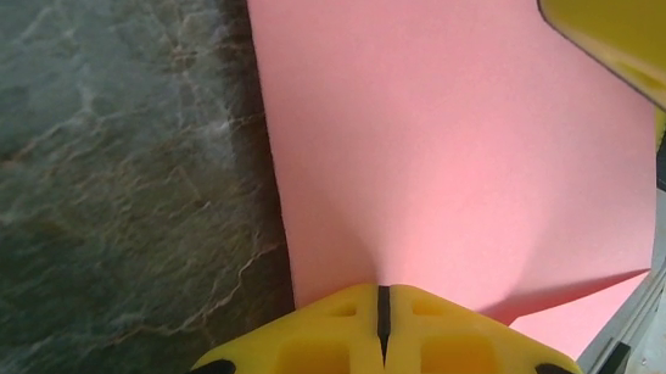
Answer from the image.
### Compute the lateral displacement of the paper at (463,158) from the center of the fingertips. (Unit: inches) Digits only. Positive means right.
0.7

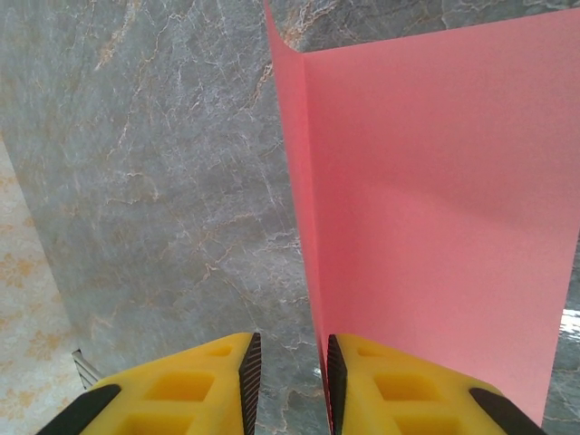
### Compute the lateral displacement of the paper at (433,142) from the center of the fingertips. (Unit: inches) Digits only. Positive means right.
1.9

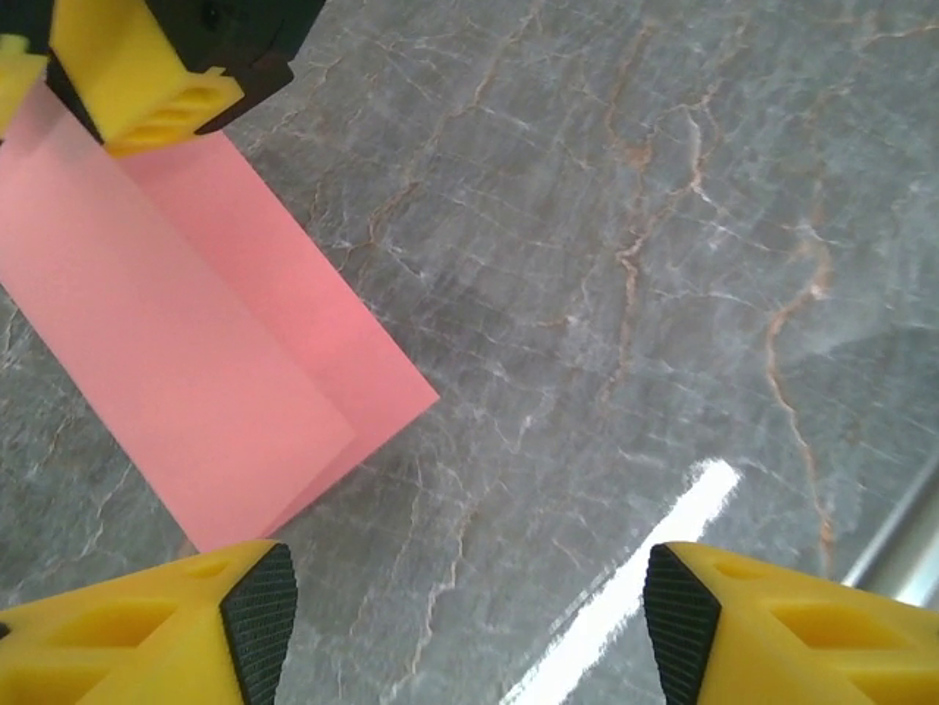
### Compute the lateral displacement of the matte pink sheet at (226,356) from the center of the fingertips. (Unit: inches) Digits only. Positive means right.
-2.4

